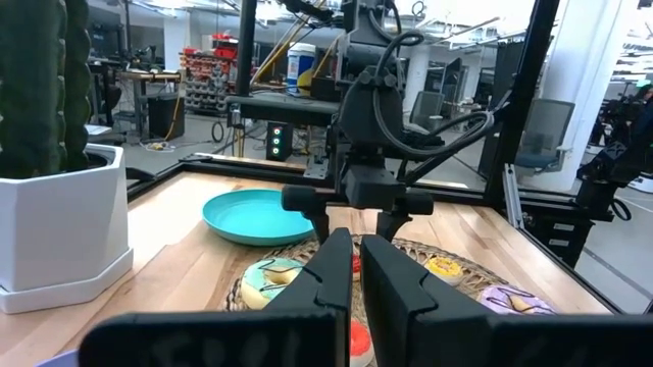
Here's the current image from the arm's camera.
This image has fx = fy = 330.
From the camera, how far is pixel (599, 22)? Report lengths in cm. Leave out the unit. 240.2
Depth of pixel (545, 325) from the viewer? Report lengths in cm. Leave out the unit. 3.5
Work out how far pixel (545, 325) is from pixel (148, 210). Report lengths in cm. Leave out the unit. 48.0
